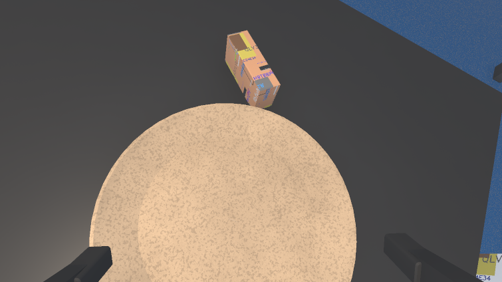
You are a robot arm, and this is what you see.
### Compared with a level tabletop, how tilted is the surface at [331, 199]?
34°

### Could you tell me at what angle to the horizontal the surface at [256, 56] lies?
0°

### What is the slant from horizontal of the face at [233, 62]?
90°

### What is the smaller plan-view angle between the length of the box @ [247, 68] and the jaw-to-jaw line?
66°

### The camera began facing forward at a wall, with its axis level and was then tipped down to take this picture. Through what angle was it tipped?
63°

